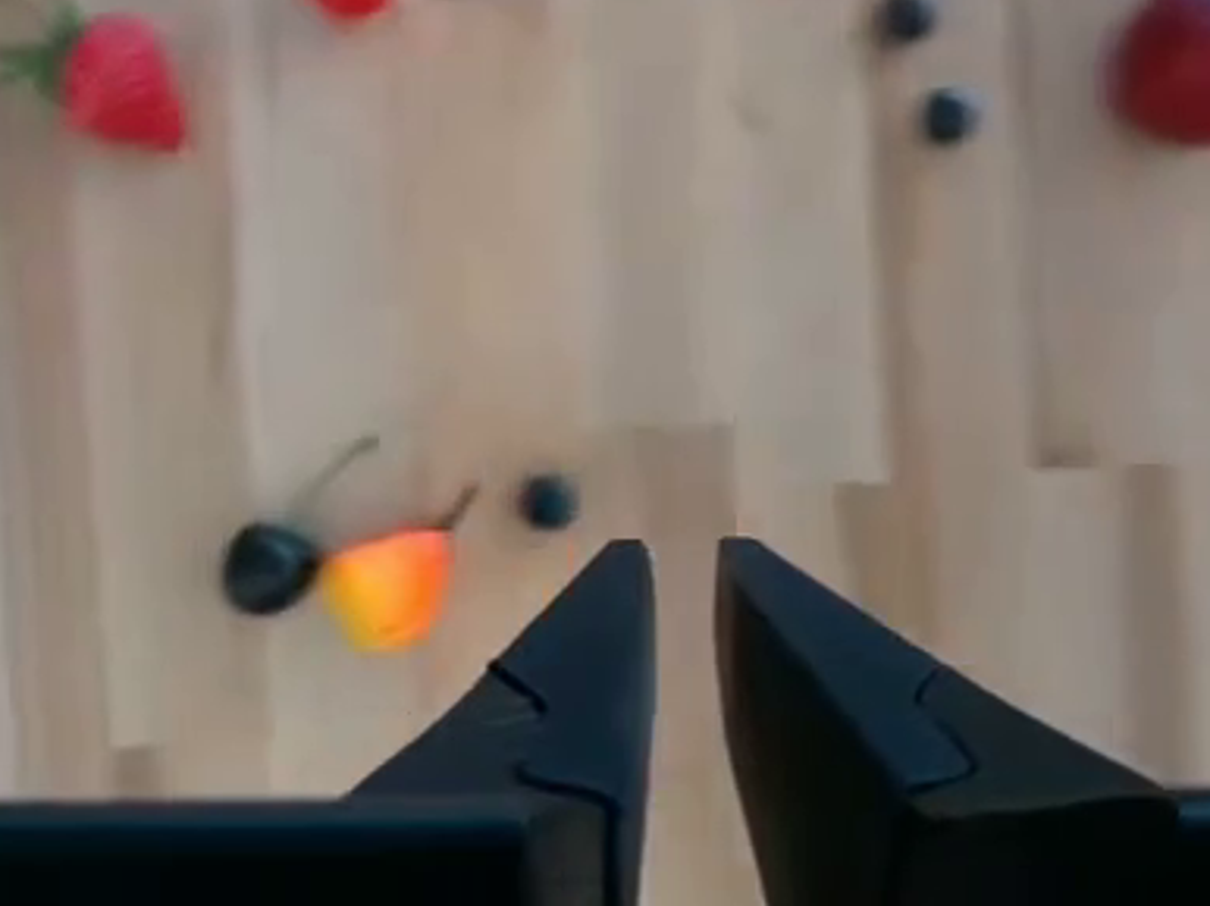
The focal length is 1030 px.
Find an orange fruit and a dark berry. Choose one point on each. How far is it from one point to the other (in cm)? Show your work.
Orange fruit: pixel (384, 590), depth ≈ 25.9 cm
Dark berry: pixel (271, 568), depth ≈ 26.4 cm
Gap across the image ≈ 3.0 cm
Depth gap = 26.4 − 25.9 = 0.5 cm
Distance = √(gap across the image² + depth gap²) = √(3.0² + 0.5²) = 3.0 cm
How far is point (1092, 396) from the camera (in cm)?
29.3
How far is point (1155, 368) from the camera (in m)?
0.294
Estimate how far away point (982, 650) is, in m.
0.293
